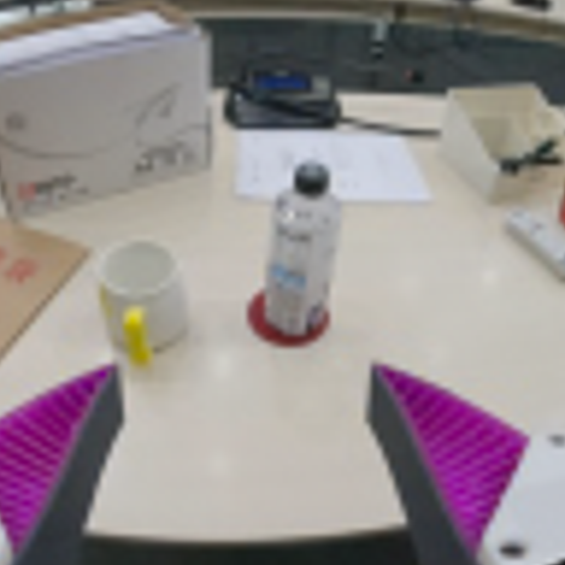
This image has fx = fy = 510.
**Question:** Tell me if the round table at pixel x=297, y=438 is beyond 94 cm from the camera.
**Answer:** No

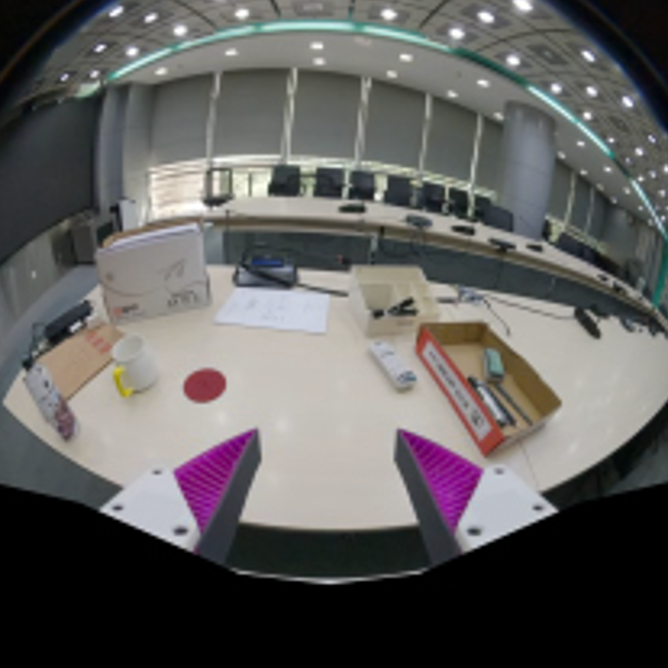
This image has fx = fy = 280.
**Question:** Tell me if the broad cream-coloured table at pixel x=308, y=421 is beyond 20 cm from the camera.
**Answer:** Yes

